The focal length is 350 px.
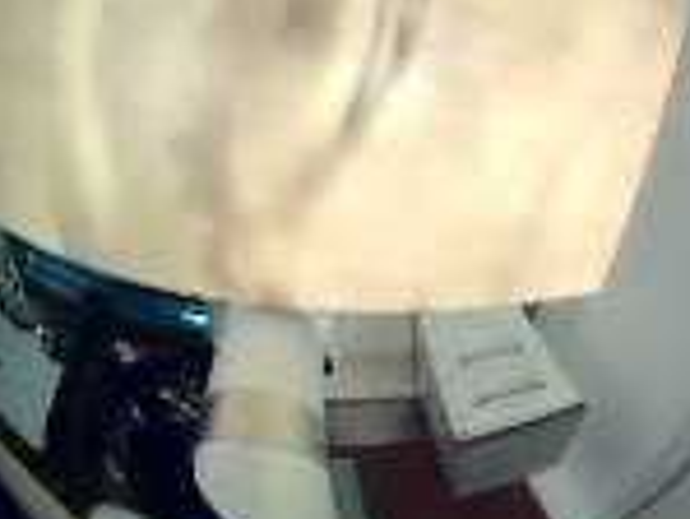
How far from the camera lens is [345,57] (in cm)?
20.6

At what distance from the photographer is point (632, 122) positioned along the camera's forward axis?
216 millimetres

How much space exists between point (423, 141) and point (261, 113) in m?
0.114

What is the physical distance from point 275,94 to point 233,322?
0.200 metres

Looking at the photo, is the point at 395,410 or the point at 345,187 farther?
the point at 395,410

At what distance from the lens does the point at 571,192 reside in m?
0.261

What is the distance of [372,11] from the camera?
0.610ft

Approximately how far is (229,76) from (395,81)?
4.41 inches

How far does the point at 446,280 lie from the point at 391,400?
1.523 m

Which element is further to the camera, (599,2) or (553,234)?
(553,234)

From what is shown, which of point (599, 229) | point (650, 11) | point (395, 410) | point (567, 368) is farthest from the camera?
point (395, 410)

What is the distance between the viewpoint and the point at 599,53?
0.182 m

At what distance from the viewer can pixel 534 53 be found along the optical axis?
19.0 centimetres

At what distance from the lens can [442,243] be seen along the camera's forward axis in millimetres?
291

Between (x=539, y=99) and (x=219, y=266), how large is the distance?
0.950ft

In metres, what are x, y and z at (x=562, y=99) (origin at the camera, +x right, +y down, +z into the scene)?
(0.162, -0.115, 0.210)

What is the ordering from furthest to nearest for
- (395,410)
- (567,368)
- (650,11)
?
(395,410), (567,368), (650,11)

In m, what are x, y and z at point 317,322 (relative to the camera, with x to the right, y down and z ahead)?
(-0.028, 0.061, 0.374)

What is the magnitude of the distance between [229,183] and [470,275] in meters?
0.211

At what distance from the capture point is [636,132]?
0.222m

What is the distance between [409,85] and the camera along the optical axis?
213 millimetres

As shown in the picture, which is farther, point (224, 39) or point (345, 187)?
point (345, 187)

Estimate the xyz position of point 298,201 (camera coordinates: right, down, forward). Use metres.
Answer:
(-0.034, -0.040, 0.270)
